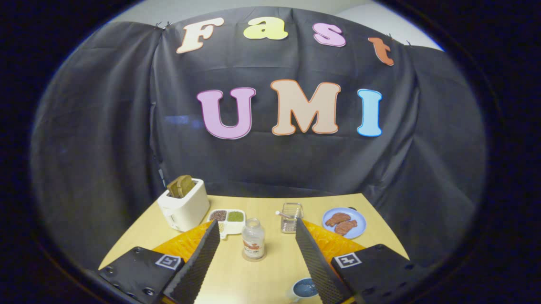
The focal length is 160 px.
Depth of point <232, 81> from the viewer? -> Its depth is about 0.712m.
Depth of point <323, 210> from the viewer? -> Its depth is about 0.669m.
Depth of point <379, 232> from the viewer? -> Its depth is about 0.474m.
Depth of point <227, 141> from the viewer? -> Its depth is about 0.819m.
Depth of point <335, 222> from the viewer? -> Its depth is about 0.559m.
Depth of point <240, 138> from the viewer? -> Its depth is about 0.817m.
